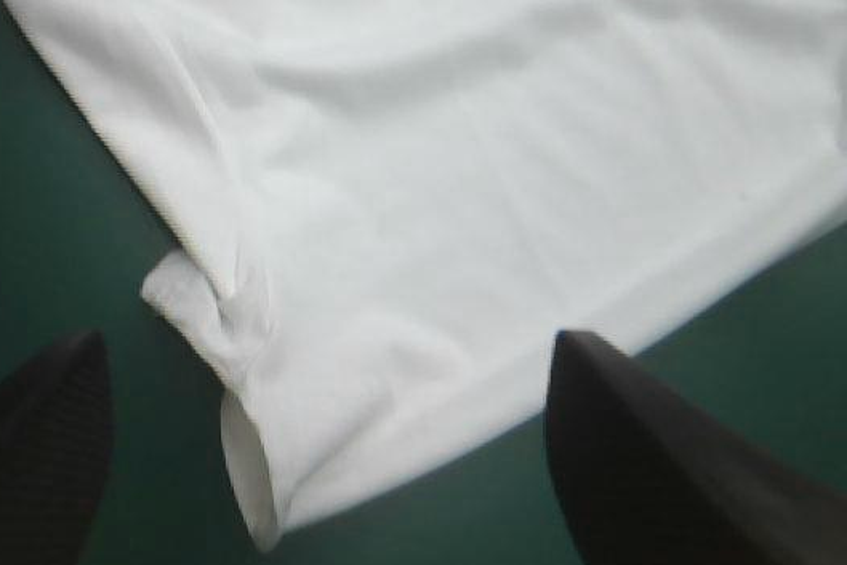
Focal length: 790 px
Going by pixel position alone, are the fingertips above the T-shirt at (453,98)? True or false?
False.
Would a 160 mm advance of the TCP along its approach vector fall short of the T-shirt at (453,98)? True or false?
true
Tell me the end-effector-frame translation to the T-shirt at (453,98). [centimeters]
Move the gripper 5.9 cm to the right, 2.3 cm down and 25.4 cm forward.
